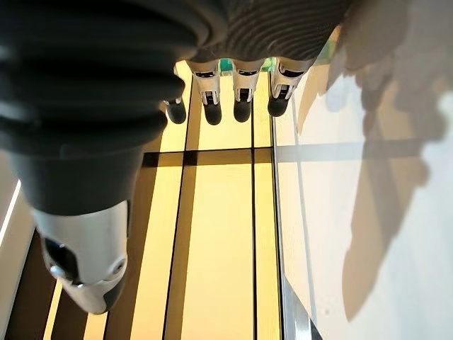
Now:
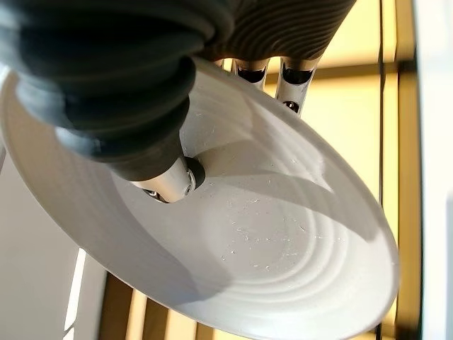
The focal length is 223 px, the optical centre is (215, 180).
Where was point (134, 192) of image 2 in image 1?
out of view
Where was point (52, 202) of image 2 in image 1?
out of view
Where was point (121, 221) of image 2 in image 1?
out of view
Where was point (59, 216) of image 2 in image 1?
out of view
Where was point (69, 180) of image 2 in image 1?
out of view
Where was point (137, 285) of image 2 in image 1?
out of view
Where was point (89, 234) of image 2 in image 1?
out of view
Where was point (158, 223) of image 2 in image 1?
out of view
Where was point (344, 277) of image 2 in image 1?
out of view
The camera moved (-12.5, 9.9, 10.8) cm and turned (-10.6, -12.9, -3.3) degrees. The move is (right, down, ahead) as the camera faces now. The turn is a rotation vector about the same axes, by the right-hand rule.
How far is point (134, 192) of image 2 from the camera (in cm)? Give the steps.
Same point in image 1: out of view, so can't triangulate
Depth ≈ 17.7 cm
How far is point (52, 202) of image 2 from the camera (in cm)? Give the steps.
Same point in image 1: out of view, so can't triangulate
Depth ≈ 17.4 cm
